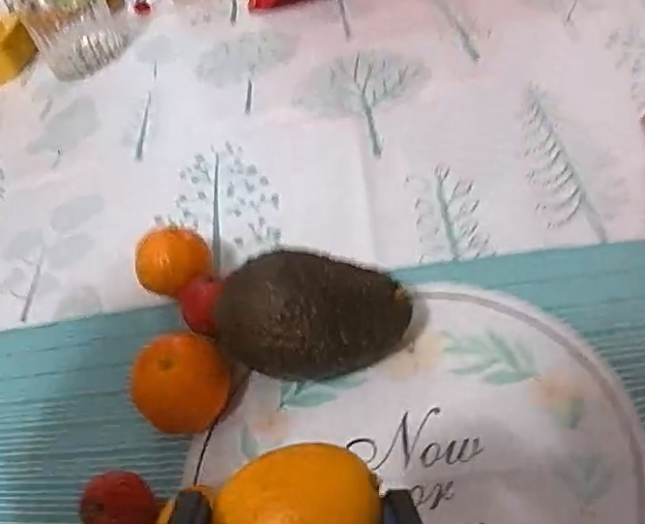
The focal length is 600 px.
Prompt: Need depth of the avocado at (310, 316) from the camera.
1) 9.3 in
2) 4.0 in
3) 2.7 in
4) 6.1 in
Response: 1) 9.3 in

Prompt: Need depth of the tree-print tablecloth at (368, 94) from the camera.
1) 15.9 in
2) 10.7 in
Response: 1) 15.9 in

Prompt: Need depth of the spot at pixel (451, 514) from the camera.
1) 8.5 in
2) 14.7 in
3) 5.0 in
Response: 1) 8.5 in

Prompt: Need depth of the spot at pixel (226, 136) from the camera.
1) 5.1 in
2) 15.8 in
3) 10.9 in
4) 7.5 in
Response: 2) 15.8 in

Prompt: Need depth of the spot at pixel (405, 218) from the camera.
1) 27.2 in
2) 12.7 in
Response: 2) 12.7 in

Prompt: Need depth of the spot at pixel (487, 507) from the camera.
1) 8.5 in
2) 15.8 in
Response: 1) 8.5 in

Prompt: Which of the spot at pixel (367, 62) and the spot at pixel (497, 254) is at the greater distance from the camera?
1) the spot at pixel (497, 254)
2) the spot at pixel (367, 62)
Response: 2) the spot at pixel (367, 62)

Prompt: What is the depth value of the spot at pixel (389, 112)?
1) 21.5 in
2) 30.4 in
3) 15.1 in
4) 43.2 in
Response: 3) 15.1 in

